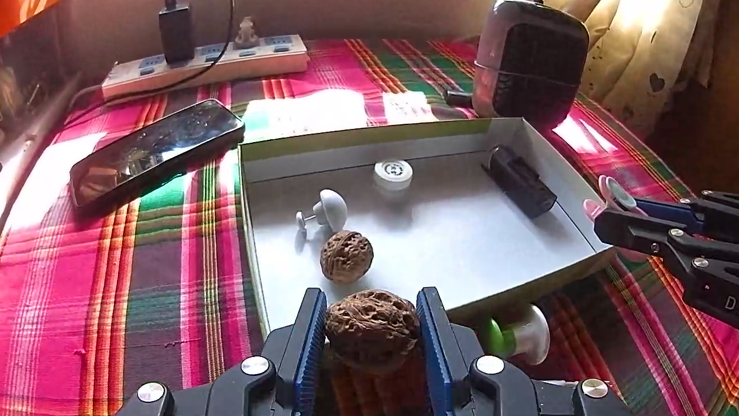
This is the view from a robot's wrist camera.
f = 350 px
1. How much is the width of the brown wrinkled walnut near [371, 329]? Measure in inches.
1.1
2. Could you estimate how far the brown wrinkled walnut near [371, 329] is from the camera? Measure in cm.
9.7
